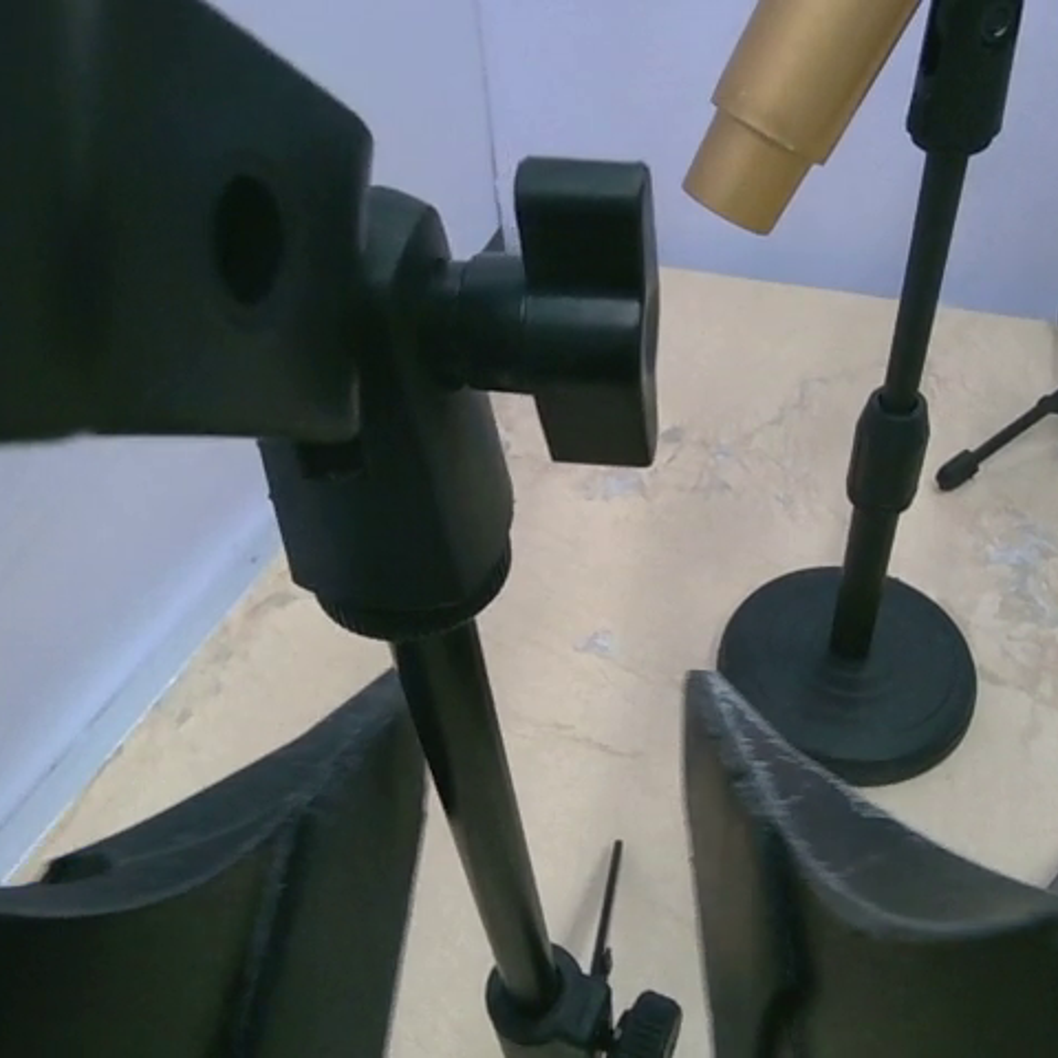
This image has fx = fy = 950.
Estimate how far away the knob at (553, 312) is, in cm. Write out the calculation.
Actual size ≈ 1.6 cm
Opposite edges: (448, 312), (657, 312)
Apparent size = 657 - 448 = 209 px
Depth = focal length * actual size / apparent size = 950 * 1.6 / 209 = 7.3 cm
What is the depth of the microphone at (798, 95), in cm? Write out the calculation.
Actual size ≈ 3.0 cm
Opposite edges: (732, 55), (847, 124)
Apparent size = sqrt((847 - 732)^2 + (124 - 55)^2) = 134 px
Depth = focal length * actual size / apparent size = 950 * 3.0 / 134 = 21.3 cm
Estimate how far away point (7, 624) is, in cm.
38.9
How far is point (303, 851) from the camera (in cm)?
8.5
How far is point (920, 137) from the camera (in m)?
0.243
